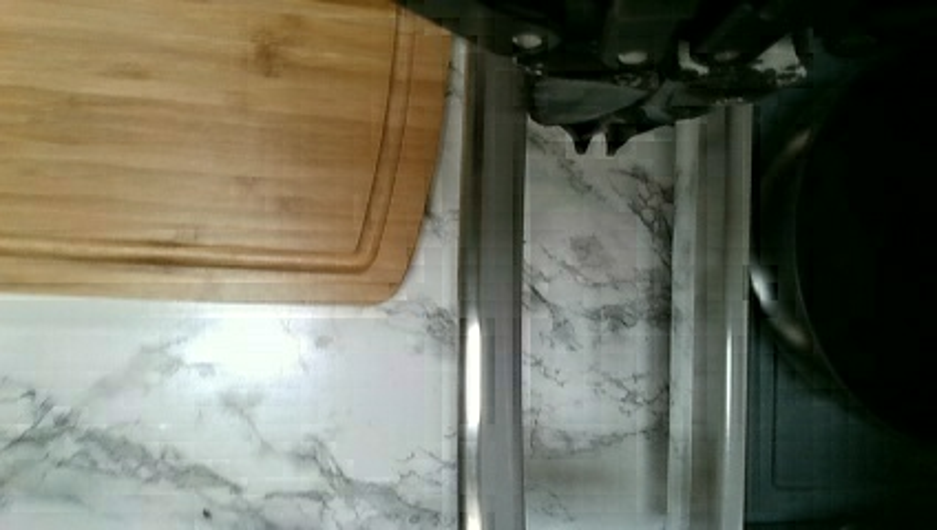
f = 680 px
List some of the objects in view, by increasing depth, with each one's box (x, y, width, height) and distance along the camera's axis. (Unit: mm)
1. black pan: [754, 55, 183, 389], 273 mm
2. wooden cutting board: [0, 0, 449, 303], 295 mm
3. black stove: [745, 55, 192, 475], 321 mm

